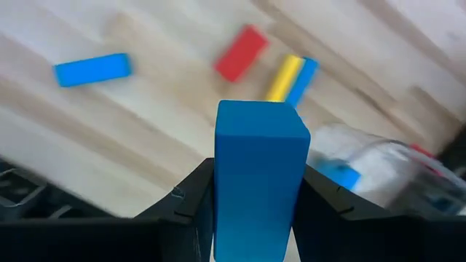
1. Give the 3D distance separating the red block located at (242, 53) and the held block located at (259, 181). Give it in cm. Round it.
21 cm.
2. Before the grasp: does the red block located at (242, 53) fit within a 6 cm grip aperture? Write 1 for yes and 0 for no.
1
3. Depth reading at the held block located at (259, 181) (cm)? Round it.
8 cm.
4. Looking at this picture, how long is the red block located at (242, 53) (cm)? Round it.
6 cm.
